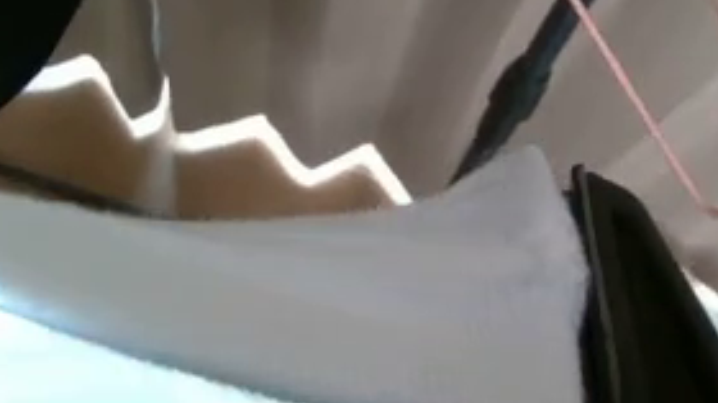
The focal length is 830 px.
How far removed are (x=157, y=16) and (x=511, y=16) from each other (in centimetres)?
45.0

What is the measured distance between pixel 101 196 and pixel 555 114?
0.70 meters

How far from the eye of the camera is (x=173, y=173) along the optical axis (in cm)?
140.8

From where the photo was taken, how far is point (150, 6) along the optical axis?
1.08 metres

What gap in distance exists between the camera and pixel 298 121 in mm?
1305

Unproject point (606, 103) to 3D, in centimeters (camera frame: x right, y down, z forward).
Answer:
(32.0, -12.6, 105.1)

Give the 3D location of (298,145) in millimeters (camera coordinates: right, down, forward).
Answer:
(-88, -88, 1376)

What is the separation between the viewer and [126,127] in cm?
142.8

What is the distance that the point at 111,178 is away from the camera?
1.39m

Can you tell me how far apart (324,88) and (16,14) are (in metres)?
0.58

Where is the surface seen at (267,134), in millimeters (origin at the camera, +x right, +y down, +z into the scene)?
(-142, -109, 1436)

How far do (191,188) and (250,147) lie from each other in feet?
0.39

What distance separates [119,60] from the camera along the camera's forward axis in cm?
124.7

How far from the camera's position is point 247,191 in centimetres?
141.5

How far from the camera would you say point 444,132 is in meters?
1.17

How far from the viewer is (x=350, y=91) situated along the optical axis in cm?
120.5
